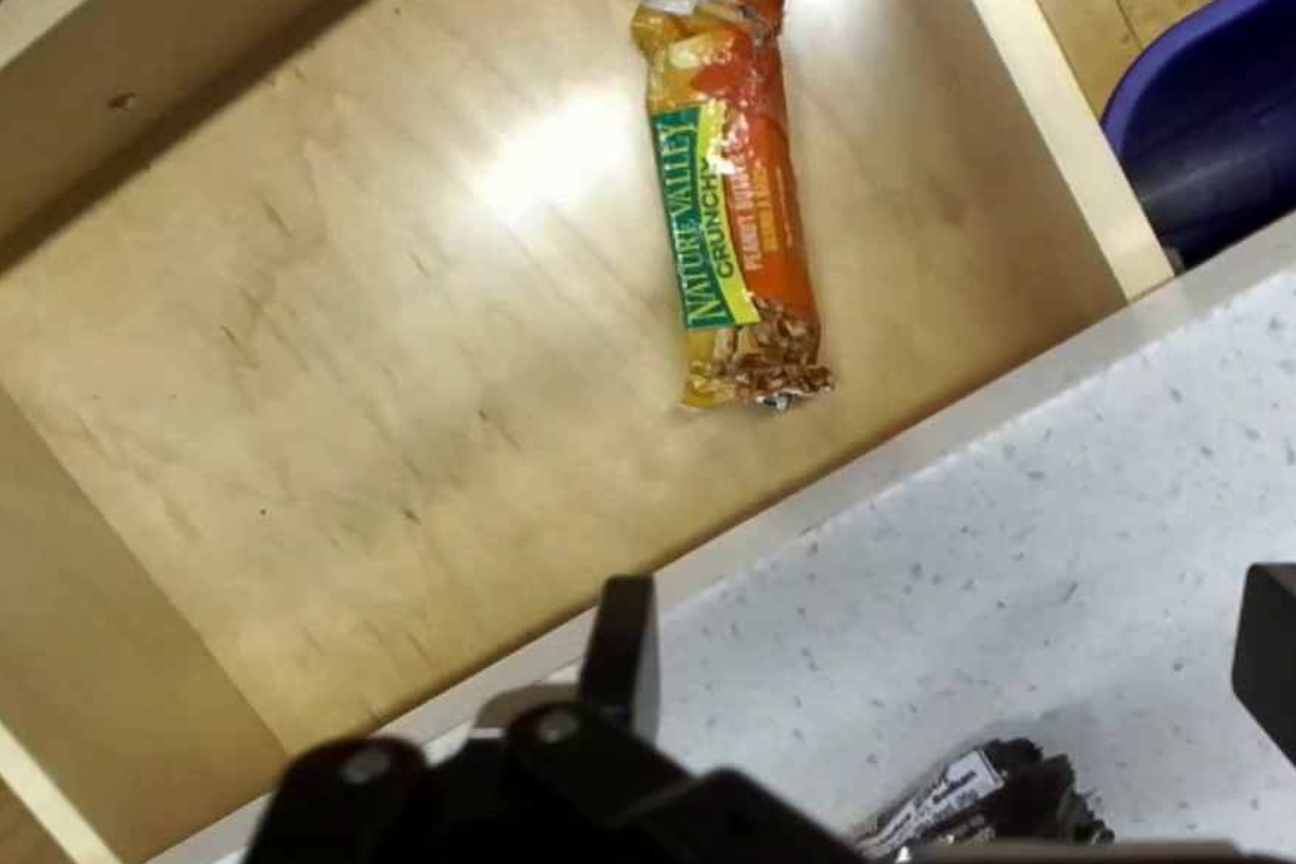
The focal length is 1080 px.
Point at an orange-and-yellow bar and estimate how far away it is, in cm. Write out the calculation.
Position in the image: (743, 192)
Opposite edges: (663, 205), (796, 188)
Apparent size = sqrt((796 - 663)^2 + (205 - 188)^2) = 134 px
Actual size ≈ 4.1 cm
Distance = focal length * actual size / apparent size = 1080 * 4.1 / 134 = 33.0 cm
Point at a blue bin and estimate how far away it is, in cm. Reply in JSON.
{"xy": [1241, 144], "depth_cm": 91.9}
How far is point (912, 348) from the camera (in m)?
0.363
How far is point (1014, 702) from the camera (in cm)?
23.0
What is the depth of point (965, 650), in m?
0.227
